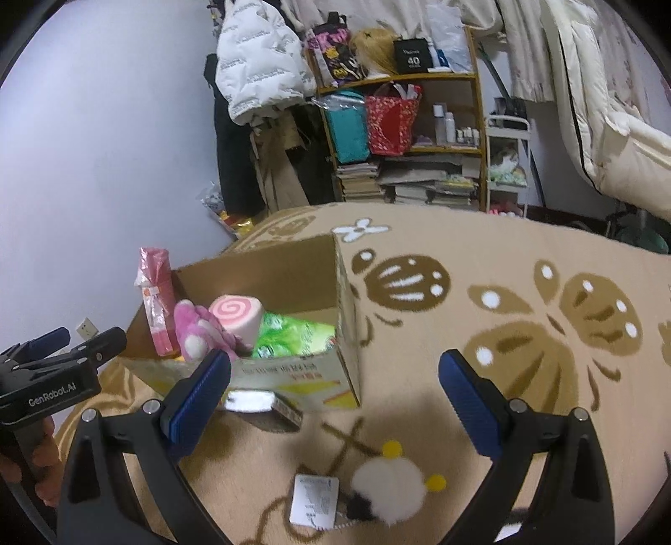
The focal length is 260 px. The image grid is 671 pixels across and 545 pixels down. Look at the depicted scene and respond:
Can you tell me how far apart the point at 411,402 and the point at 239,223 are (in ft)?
3.986

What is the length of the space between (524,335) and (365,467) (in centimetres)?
22.5

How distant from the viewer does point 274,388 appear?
19.8 cm

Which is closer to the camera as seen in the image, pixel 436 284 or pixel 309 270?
pixel 309 270

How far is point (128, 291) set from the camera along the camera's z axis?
919 millimetres

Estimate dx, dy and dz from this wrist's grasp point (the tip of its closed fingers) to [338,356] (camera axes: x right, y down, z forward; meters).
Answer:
(0.001, 0.016, 0.036)

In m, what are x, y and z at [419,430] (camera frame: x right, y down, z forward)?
(0.078, 0.141, 0.200)

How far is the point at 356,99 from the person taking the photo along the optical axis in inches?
35.40

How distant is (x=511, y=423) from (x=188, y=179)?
1.406 metres

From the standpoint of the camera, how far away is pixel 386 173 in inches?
44.42

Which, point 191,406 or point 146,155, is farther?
point 146,155

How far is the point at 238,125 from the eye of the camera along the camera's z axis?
94.0 centimetres

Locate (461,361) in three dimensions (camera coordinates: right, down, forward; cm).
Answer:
(5.0, 3.3, 9.1)

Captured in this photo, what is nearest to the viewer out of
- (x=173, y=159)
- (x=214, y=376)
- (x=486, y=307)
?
(x=214, y=376)

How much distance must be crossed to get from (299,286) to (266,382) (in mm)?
145

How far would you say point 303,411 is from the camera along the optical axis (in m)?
0.235

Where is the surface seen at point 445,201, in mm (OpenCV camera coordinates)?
(514, -356, 1093)

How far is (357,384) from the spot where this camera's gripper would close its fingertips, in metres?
0.125

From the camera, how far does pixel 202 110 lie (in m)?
1.022

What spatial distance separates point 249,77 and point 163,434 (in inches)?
40.56

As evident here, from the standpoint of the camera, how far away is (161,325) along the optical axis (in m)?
0.251

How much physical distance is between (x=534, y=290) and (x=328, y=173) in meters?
1.175

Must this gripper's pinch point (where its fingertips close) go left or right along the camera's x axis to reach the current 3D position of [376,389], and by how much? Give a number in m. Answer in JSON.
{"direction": "right", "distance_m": 0.041}

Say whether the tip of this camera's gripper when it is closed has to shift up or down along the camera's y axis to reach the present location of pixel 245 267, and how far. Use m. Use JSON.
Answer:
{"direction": "up", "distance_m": 0.050}

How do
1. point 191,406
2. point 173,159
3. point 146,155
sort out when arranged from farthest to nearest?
point 173,159 > point 146,155 > point 191,406

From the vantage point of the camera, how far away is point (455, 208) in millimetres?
1094

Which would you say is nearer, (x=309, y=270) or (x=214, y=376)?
(x=214, y=376)
